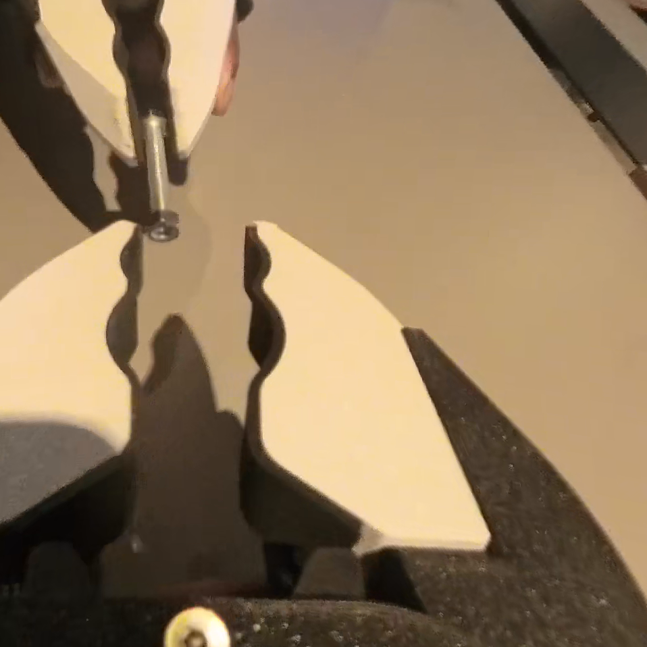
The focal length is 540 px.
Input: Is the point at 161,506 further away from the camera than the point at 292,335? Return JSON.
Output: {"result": true}
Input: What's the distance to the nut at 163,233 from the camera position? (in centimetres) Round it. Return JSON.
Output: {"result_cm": 16}
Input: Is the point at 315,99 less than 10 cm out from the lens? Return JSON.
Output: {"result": false}
